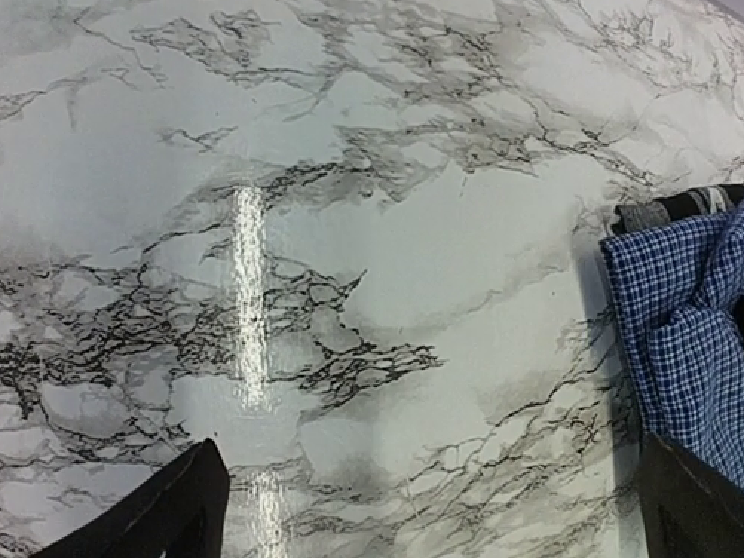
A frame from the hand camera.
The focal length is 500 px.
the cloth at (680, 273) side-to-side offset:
145 millimetres to the right
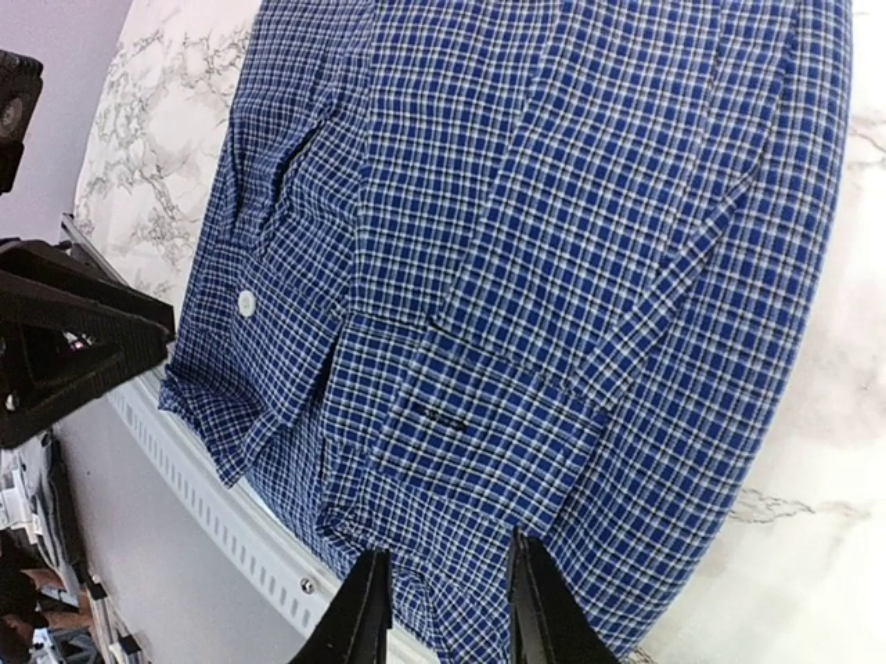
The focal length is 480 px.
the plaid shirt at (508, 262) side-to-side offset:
24 millimetres to the right
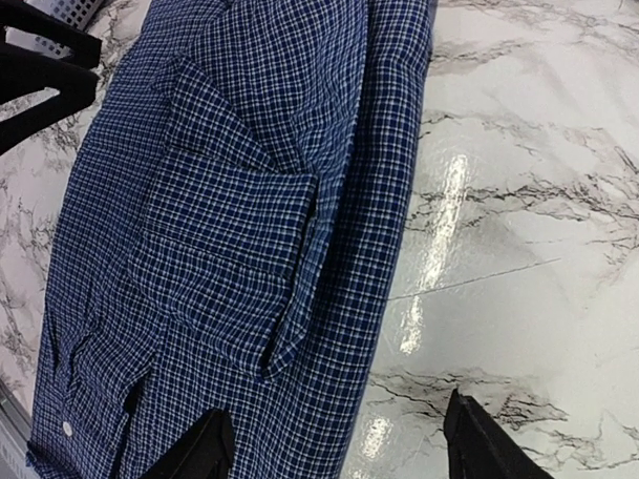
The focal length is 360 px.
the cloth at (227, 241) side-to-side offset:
53 millimetres to the left
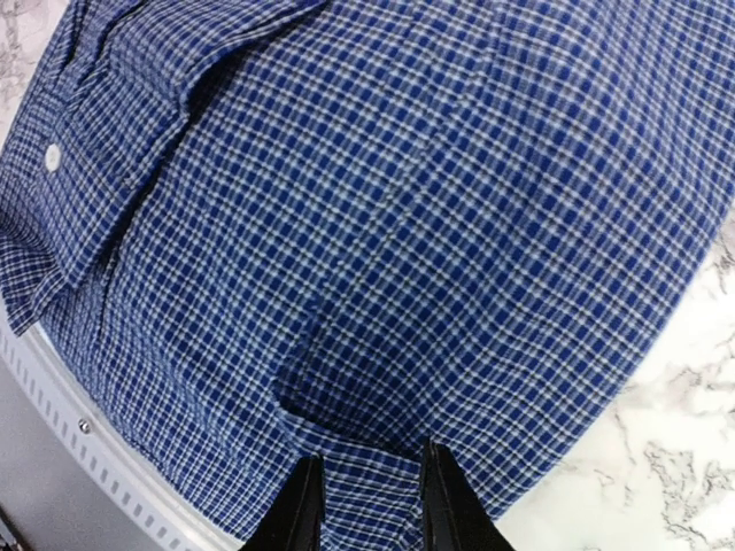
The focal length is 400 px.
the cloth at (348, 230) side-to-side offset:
4 millimetres to the left
